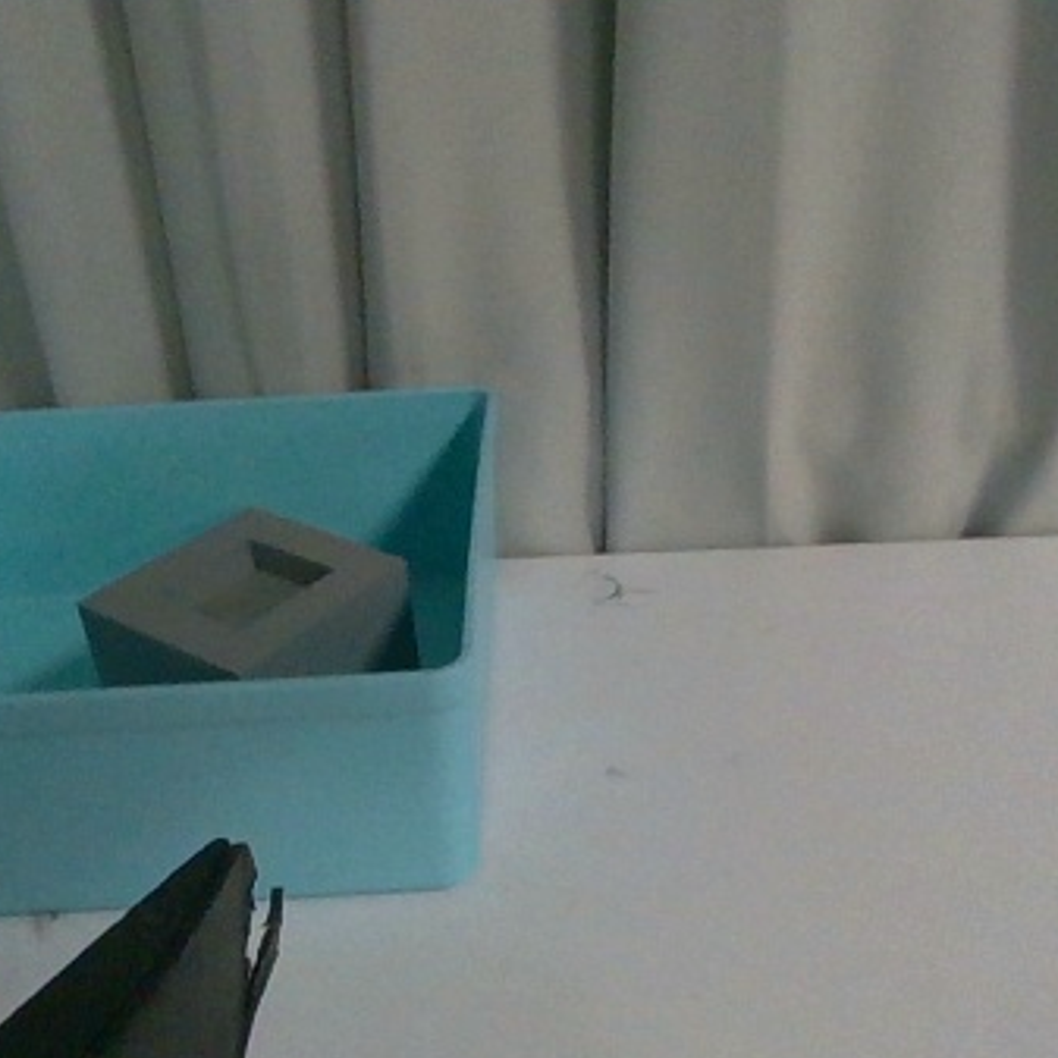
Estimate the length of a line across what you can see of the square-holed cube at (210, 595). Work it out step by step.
True size ~ 12.0 cm
Edge pixels: (82, 602), (405, 586)
Size in pixels = sqrt((405 - 82)**2 + (602 - 586)**2) = 323 px
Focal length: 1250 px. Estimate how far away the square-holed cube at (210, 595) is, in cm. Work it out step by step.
Distance = focal length * true size / size in pixels = 1250 * 12.0 / 323 = 46.4 cm
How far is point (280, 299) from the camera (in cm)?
56.7
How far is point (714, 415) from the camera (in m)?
0.61
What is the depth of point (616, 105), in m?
0.52
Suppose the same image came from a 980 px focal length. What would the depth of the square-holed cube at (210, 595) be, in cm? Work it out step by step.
Distance = focal length * true size / size in pixels = 980 * 12.0 / 323 = 36.4 cm
